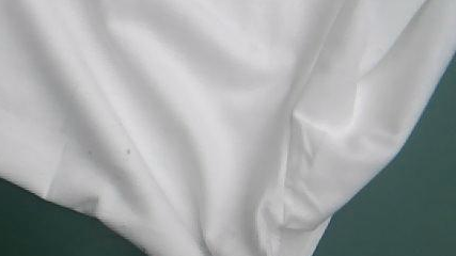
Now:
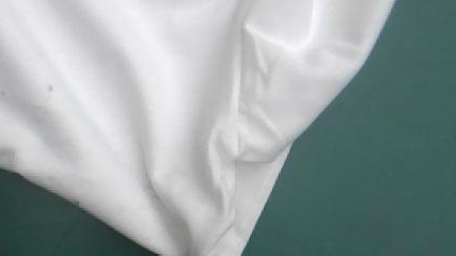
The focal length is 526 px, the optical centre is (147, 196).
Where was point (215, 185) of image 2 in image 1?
[261, 247]
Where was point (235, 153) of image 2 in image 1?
[280, 221]
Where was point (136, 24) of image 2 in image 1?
[199, 103]
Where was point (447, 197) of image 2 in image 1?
out of view
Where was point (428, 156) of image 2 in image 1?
out of view
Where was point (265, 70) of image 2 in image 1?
[310, 152]
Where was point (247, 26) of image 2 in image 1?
[295, 113]
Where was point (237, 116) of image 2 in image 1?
[283, 190]
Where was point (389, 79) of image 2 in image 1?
[424, 162]
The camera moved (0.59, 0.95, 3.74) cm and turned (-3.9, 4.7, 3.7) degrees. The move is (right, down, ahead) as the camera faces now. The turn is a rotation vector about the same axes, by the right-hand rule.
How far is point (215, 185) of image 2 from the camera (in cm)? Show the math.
Match in image 1: (261, 247)
Lens distortion: small
With the camera's turn undone = (261, 247) rotated by (3.9, -4.7, -3.7) degrees = (218, 205)
Shift in y = 205 - 185 = 20 px
Pixels from centre = 205 - 196 = 9 px
Depth = (focal length · move down - pixels from centre · move ahead) / shift = (526 · 0.95 - 9 · 3.74) / 20 = (499.7 - 33.66) / 20 = 466.04 / 20 = 23.3 cm
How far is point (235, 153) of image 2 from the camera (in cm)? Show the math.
Match in image 1: (280, 221)
Lens distortion: small
With the camera's turn undone = (280, 221) rotated by (3.9, -4.7, -3.7) degrees = (235, 178)
Shift in y = 178 - 153 = 25 px
Pixels from centre = 178 - 196 = -18 px
Depth = (focal length · move down - pixels from centre · move ahead) / shift = (526 · 0.95 - (-18) · 3.74) / 25 = (499.7 - (-67.32)) / 25 = 567.02 / 25 = 22.7 cm
